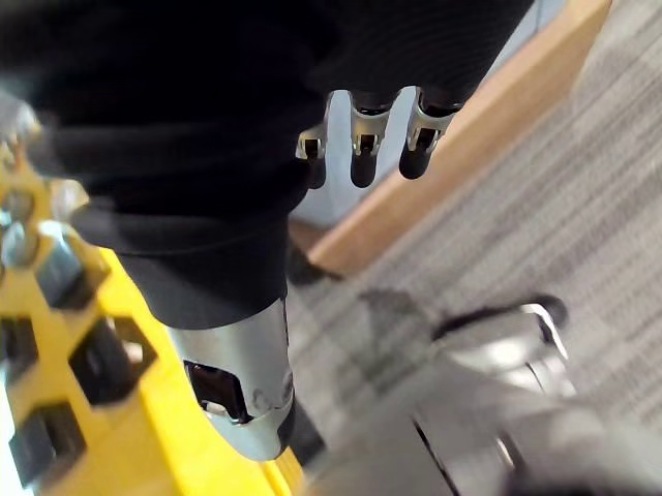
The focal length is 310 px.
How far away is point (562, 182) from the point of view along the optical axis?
1.704 feet

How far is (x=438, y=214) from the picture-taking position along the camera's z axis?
58.7 cm

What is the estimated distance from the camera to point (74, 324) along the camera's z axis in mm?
562

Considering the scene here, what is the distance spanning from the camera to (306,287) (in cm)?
65.8

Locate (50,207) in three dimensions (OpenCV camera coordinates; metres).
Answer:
(-0.579, -0.115, 0.664)

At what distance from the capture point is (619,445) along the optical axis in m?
0.138

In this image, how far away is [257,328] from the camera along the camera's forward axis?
2.90 inches

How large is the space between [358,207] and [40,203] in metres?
0.717

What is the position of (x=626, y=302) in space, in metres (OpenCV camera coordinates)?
(0.444, 0.060, 0.454)

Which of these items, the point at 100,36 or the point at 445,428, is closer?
the point at 100,36

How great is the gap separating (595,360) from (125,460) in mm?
706

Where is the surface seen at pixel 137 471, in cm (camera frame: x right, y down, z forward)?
(-26.9, 30.6, 45.4)

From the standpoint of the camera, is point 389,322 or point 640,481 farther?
point 389,322

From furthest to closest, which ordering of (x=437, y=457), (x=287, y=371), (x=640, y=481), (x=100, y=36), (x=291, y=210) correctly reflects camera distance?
1. (x=437, y=457)
2. (x=640, y=481)
3. (x=287, y=371)
4. (x=291, y=210)
5. (x=100, y=36)

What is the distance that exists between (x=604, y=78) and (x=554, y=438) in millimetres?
659

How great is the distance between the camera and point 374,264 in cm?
61.3

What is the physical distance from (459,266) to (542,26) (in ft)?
1.141

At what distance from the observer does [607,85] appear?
52.1 cm

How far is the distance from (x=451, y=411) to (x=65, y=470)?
0.631 m

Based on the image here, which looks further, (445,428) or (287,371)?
(445,428)

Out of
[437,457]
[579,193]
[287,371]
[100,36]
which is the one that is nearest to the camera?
[100,36]

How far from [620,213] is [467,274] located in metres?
0.240

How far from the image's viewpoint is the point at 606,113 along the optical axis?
1.685 feet
